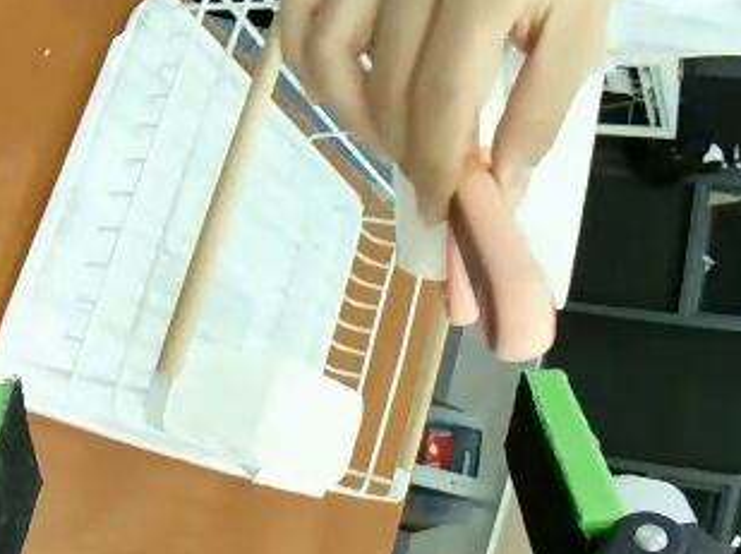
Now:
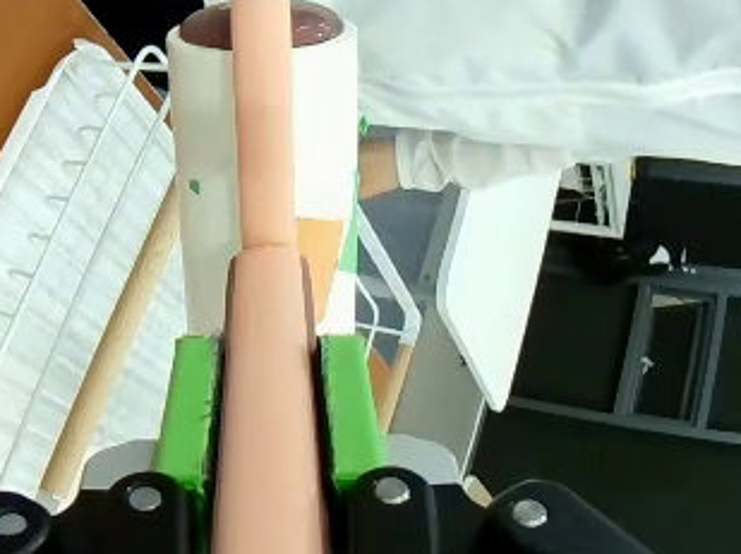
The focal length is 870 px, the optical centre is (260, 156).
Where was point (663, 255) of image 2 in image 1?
[716, 153]
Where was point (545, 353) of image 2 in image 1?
[607, 257]
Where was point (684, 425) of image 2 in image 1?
out of view
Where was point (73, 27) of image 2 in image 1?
out of view
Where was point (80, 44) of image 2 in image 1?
out of view
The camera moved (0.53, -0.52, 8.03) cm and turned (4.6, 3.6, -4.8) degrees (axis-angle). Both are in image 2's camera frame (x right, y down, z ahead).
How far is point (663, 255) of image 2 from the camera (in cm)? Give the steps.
Match in image 1: (716, 153)
Lens distortion: too large to triangulate
Depth by eye ~ 455.9 cm
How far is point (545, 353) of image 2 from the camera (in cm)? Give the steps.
Match in image 1: (607, 257)
Lens distortion: too large to triangulate
Depth by eye ~ 469.6 cm
